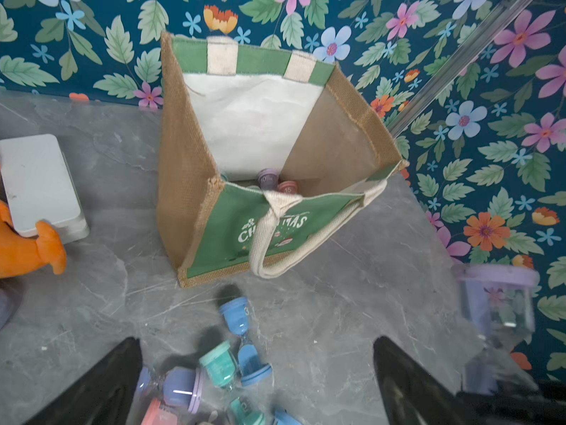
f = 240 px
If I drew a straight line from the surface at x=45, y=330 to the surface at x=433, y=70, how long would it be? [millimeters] ~948 mm
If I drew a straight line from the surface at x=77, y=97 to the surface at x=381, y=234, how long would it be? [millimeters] ~698 mm
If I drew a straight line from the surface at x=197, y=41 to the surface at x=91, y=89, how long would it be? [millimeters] ~341 mm
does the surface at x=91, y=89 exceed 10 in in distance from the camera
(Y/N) Y
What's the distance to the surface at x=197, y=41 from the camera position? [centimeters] ~24.4 cm
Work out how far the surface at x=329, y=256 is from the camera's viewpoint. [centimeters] ~48.4 cm
